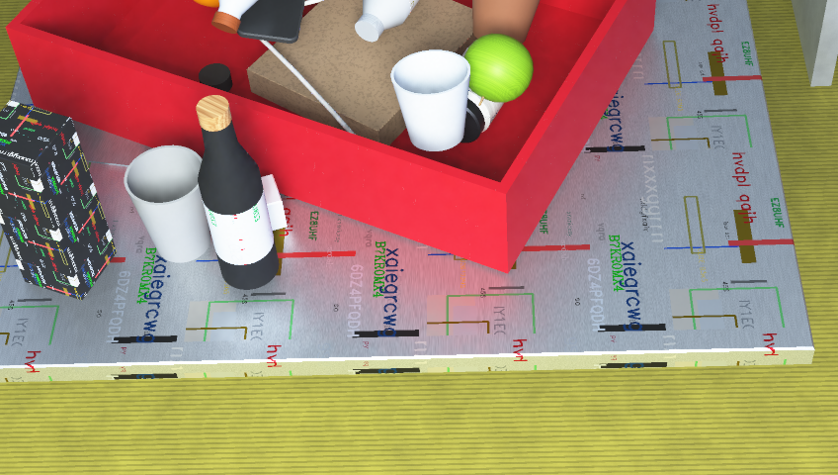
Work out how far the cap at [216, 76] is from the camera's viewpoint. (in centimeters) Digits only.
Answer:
167
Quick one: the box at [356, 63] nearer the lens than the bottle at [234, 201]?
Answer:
No.
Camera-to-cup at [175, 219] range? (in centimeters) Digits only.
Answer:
146
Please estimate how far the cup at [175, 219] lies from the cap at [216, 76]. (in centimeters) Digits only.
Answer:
27
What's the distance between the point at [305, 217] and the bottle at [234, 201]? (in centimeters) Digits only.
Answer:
17
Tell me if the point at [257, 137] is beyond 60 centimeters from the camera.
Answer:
Yes.
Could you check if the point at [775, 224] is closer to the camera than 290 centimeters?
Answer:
Yes.
